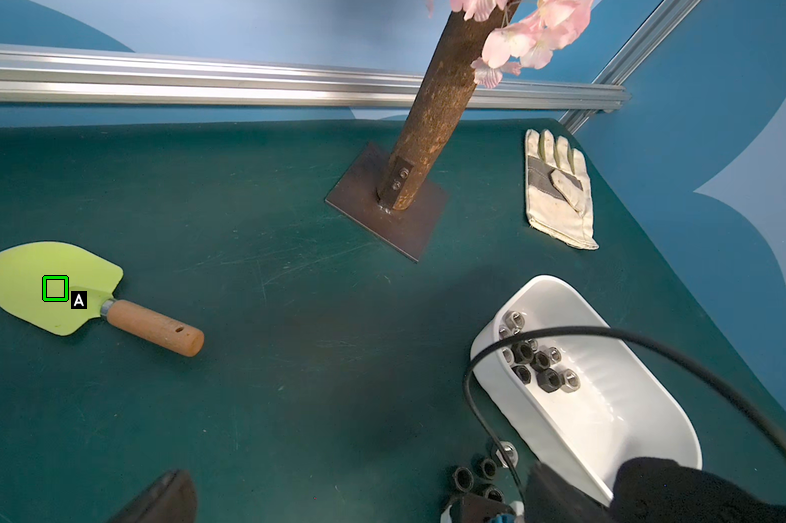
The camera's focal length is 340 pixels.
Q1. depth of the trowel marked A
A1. 287 millimeters

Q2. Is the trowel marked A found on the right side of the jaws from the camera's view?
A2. no

